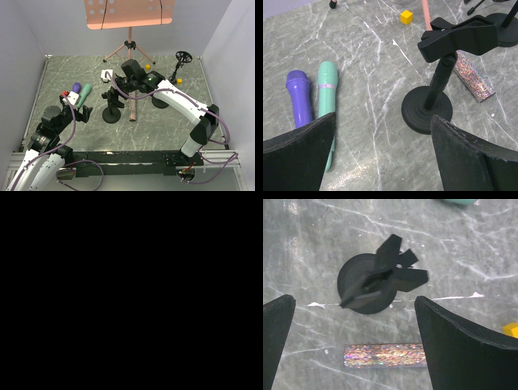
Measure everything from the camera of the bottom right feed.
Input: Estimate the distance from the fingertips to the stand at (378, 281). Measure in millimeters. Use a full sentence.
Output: The distance separating the stand at (378, 281) from the fingertips is 28 mm.
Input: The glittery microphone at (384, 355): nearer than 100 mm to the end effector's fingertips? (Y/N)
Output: N
